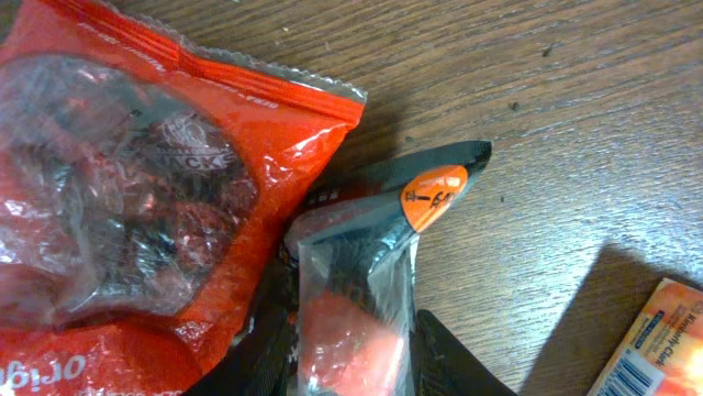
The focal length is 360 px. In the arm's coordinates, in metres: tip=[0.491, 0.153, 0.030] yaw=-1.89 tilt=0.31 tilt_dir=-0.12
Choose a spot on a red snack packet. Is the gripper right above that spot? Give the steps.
Red snack packet: at (171, 138)
Going straight down, the gripper lands at: (347, 327)
Gap right in the picture ~ -0.045 m
Gap up in the picture ~ 0.049 m
Picture right, in the arm's axes = (cos(yaw), sin(yaw)) = (cos(-1.89), sin(-1.89)) = (-0.314, -0.949)
Picture up, in the arm's axes = (-sin(yaw), cos(yaw)) = (0.949, -0.314)
Move = gap right * picture right + gap up * picture up = -0.045 * (-0.314, -0.949) + 0.049 * (0.949, -0.314) = (0.061, 0.027) m
Target = tip + move = (0.491, 0.153) + (0.061, 0.027) = (0.552, 0.180) m
Length of the move = sqrt(0.061**2 + 0.027**2) = 0.067 m
Lined up (within 0.02 m)? 0.067 >= 0.02, so no
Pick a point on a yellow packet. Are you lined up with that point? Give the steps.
Yellow packet: at (655, 364)
Going straight down, the gripper lands at: (347, 327)
Gap right in the picture ~ 0.093 m
Gap up in the picture ~ -0.018 m
Picture right, in the arm's axes = (cos(yaw), sin(yaw)) = (cos(-1.89), sin(-1.89)) = (-0.314, -0.949)
Picture up, in the arm's axes = (-sin(yaw), cos(yaw)) = (0.949, -0.314)
Move = gap right * picture right + gap up * picture up = 0.093 * (-0.314, -0.949) + (-0.018) * (0.949, -0.314) = (-0.046, -0.083) m
Target = tip + move = (0.491, 0.153) + (-0.046, -0.083) = (0.445, 0.070) m
Length of the move = sqrt((-0.046)**2 + (-0.083)**2) = 0.095 m
Lined up (within 0.02 m)? 0.095 >= 0.02, so no
